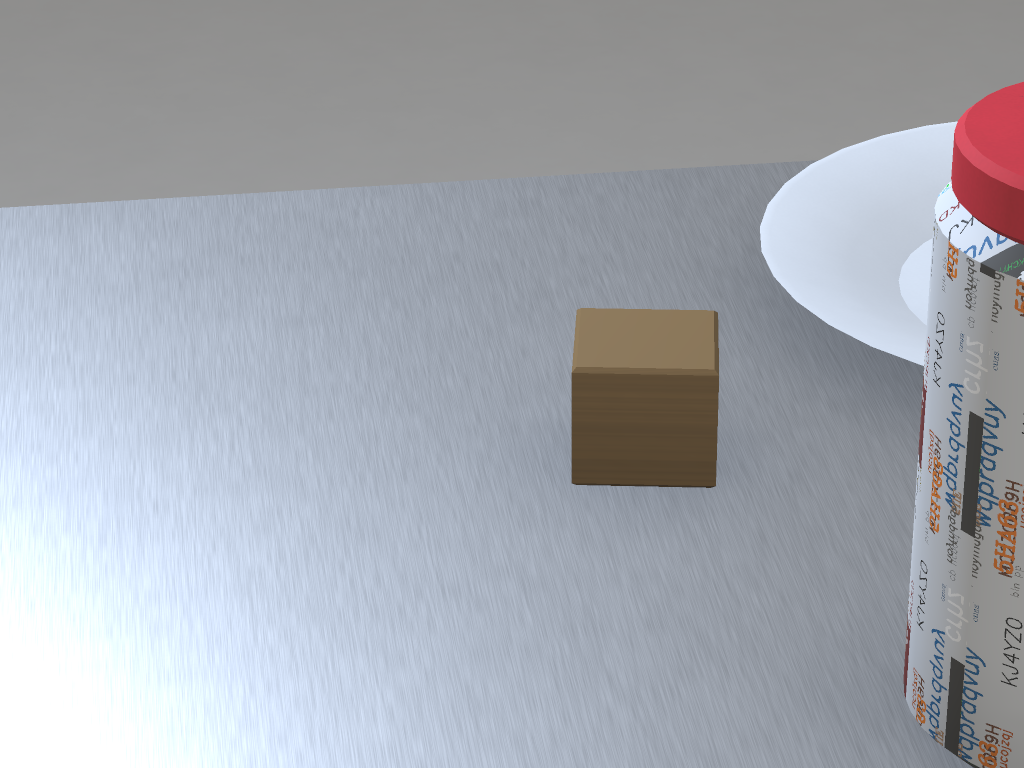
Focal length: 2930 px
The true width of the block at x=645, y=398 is 38 millimeters.
